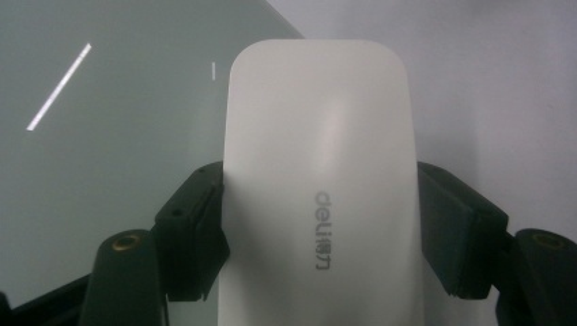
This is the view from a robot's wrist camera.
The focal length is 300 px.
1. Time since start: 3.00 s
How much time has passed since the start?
3.00 s have passed since the start.
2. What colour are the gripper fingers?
The gripper fingers are dark, nearly black.
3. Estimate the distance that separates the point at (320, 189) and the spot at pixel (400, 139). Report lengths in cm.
2.8
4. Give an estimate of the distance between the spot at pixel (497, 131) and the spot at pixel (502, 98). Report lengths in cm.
2.2
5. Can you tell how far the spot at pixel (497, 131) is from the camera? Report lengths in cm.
15.7
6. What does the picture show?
A smooth, rounded white object with deli branding is held between two dark gripper fingers above a plain grey-green and pale background.
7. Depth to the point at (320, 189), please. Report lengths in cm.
8.0
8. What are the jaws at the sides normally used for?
Gripping and holding objects.
